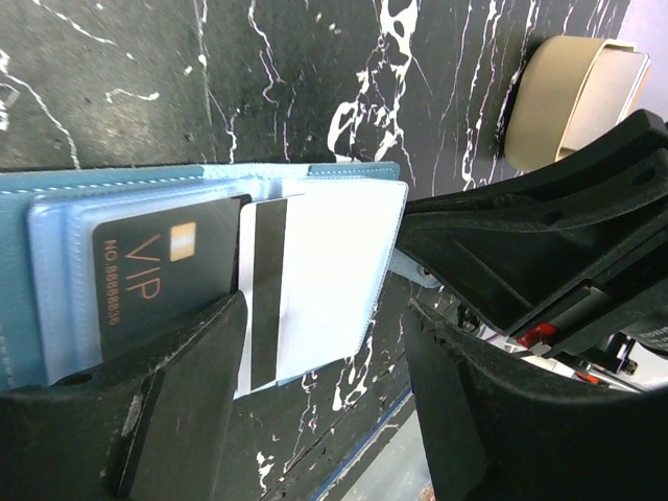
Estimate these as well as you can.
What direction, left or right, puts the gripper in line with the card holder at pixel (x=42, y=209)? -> Left
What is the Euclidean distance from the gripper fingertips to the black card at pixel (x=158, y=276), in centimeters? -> 5.8 cm
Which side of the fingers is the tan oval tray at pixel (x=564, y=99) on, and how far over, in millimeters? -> 162 mm right
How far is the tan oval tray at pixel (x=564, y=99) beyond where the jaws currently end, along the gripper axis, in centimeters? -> 17.7 cm
